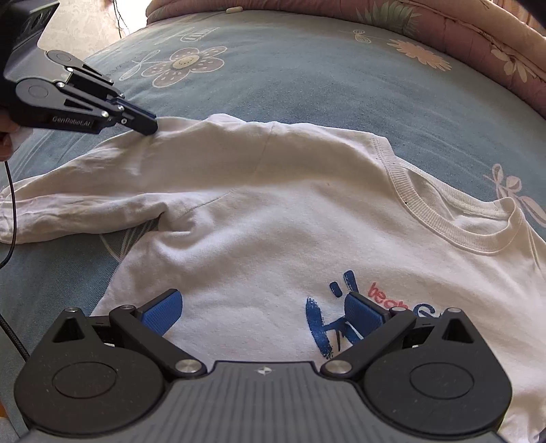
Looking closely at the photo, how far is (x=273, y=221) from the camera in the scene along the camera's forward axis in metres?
0.19

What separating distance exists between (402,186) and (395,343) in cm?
16.5

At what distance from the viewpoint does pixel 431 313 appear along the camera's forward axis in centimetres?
14.2

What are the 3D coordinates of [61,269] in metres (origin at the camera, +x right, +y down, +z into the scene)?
(-0.193, 0.034, 0.183)

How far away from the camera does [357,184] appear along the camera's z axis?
7.81 inches

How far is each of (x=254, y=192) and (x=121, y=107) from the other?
0.459 ft

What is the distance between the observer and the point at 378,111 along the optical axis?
0.817 ft

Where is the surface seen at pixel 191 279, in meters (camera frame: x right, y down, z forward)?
(-0.050, 0.031, 0.168)

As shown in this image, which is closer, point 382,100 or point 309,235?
point 309,235

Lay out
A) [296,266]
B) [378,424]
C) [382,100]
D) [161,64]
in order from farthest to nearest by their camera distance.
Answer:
[161,64] → [382,100] → [296,266] → [378,424]

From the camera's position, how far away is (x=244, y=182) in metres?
0.20

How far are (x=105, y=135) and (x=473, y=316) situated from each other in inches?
17.36

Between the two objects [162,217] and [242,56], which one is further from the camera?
[242,56]

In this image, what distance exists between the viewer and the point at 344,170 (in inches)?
8.05

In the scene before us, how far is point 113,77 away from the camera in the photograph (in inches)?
15.38

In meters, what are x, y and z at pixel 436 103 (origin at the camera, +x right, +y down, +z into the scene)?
(0.243, -0.184, 0.261)

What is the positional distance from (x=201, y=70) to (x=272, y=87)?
15.0 centimetres

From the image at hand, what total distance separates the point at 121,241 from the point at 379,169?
9.03 inches

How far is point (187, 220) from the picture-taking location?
0.18 m

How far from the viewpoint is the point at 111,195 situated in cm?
21.0

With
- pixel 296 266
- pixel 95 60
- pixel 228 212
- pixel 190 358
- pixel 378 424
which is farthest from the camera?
pixel 95 60

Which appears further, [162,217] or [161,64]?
[161,64]

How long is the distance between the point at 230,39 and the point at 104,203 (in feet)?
1.43
